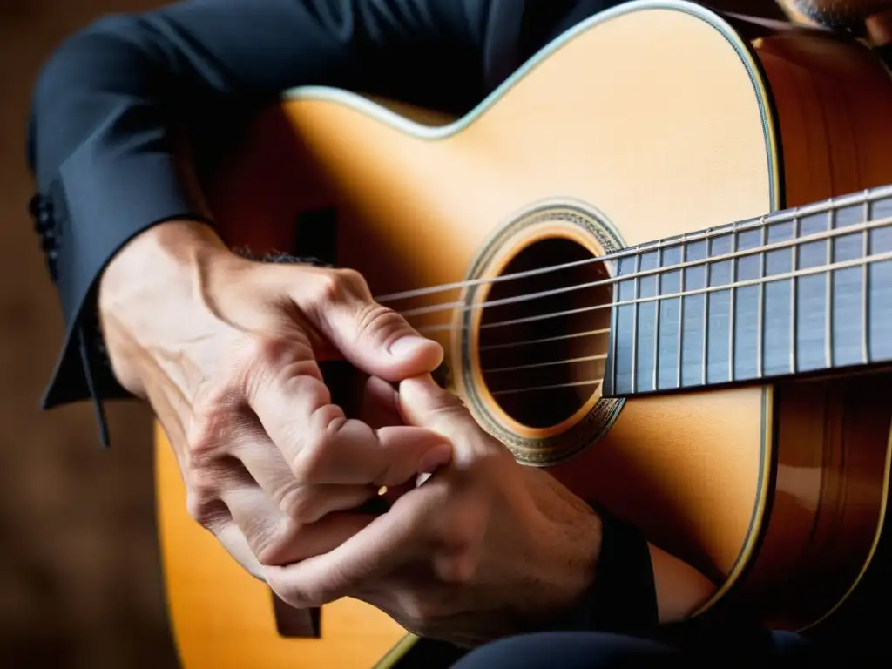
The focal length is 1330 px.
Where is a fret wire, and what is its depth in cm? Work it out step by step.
Position in the image: (864, 285)
Edge pixels: (864, 363), (866, 190)
Apparent span = √((866 − 864)² + (363 − 190)²) = 173 px
True span ≈ 5.7 cm
Distance from the camera = focal length × true span ÷ apparent span = 1330 × 5.7 ÷ 173 = 43.8 cm
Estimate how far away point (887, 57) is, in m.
0.539
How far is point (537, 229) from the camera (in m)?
0.576
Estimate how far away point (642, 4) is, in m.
0.551
